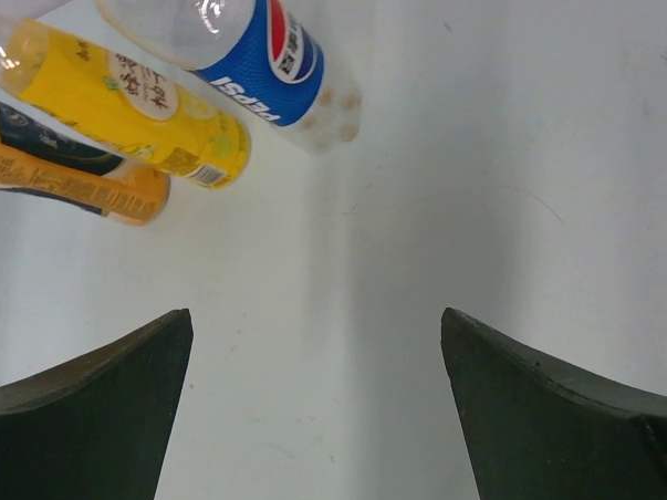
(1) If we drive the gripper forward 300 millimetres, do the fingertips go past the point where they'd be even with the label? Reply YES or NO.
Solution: YES
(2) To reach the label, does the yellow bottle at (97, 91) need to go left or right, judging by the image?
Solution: right
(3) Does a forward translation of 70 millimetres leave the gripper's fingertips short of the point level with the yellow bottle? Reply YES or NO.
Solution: YES
